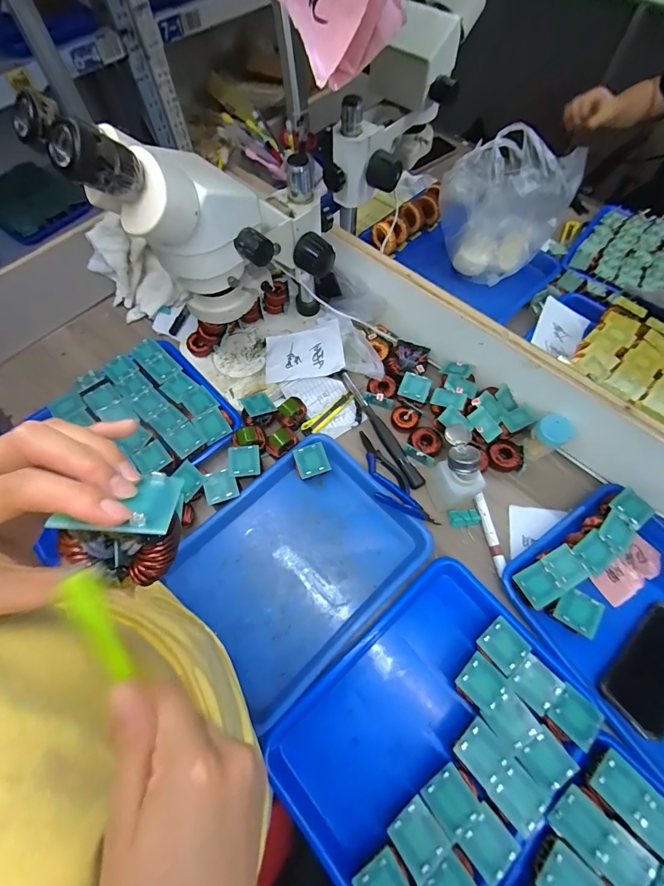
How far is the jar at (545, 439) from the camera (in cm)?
57.0
